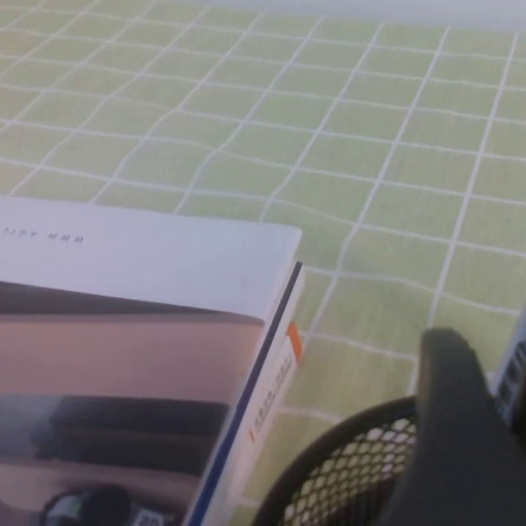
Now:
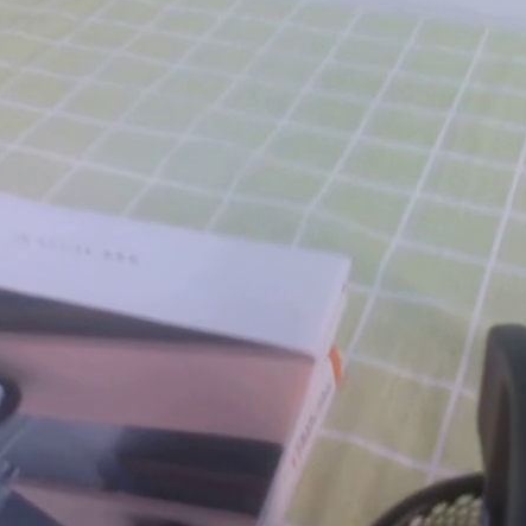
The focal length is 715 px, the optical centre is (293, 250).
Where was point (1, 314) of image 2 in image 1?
out of view
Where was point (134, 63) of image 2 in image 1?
[97, 73]
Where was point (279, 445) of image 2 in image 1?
[225, 406]
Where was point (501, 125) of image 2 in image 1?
[462, 115]
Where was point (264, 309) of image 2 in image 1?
[209, 278]
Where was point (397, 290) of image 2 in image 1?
[359, 273]
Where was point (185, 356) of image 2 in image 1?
[127, 327]
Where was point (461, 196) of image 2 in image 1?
[423, 183]
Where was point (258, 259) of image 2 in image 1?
[205, 233]
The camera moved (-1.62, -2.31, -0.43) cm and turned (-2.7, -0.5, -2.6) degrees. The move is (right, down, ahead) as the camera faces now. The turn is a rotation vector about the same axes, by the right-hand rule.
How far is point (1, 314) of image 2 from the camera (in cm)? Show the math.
In image 1: out of view, so can't triangulate
Depth by eye ~ 24.6 cm
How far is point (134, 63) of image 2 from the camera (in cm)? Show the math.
In image 1: (97, 73)
Lens distortion: small
Without the rotation = (97, 73) rotated by (2.7, 0.5, 2.6) degrees = (110, 29)
Disparity in y = 29 - 63 = -34 px
Pixels from centre = 29 - 250 = -221 px
Depth = (focal length * move down - pixels from centre * move ahead) / disparity = (715 * (-2.31) - (-221) * (-0.43)) / (-34) = (-1651.65 - 95.03) / (-34) = -1746.68 / (-34) = 51.4 cm
